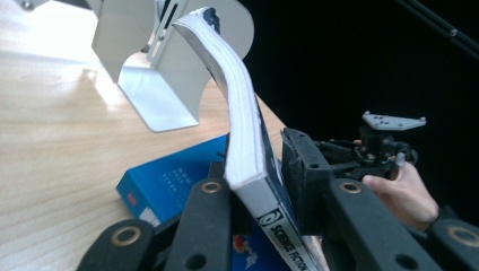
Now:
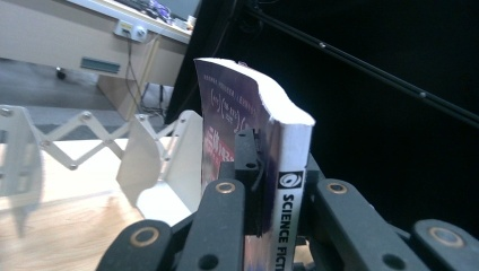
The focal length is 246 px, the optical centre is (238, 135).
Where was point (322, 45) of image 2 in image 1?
out of view
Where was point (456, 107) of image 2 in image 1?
out of view
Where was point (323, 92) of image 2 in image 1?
[339, 20]
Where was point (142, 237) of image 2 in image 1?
on the gripper
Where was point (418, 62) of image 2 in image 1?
out of view
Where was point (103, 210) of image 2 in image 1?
[74, 80]
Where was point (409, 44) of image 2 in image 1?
out of view
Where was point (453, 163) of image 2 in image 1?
[459, 112]
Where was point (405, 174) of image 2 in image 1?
hidden
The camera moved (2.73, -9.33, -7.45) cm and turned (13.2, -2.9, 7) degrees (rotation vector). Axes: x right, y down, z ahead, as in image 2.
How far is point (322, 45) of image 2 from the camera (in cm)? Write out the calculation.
Match in image 1: out of view, so can't triangulate
Depth by eye: about 121.5 cm
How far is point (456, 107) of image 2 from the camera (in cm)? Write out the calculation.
Match in image 1: out of view, so can't triangulate
Depth by eye: about 93.1 cm
